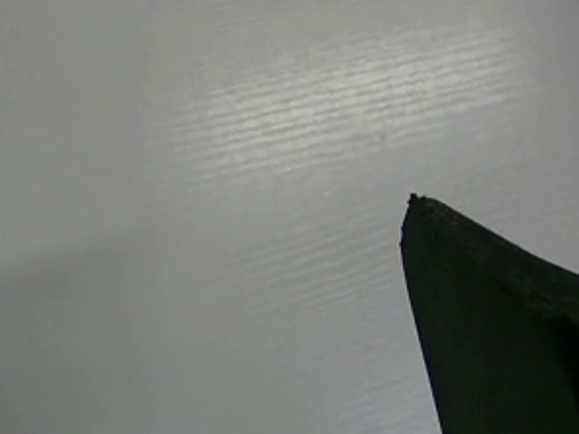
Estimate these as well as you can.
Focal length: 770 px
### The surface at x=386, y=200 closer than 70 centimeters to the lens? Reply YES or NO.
YES

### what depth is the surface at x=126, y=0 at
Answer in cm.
around 31 centimeters

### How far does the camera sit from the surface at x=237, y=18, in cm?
around 33 centimeters

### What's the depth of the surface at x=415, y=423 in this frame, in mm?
around 355 millimeters

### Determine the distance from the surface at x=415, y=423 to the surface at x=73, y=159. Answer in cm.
around 19 centimeters

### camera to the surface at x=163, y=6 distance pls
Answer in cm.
around 32 centimeters

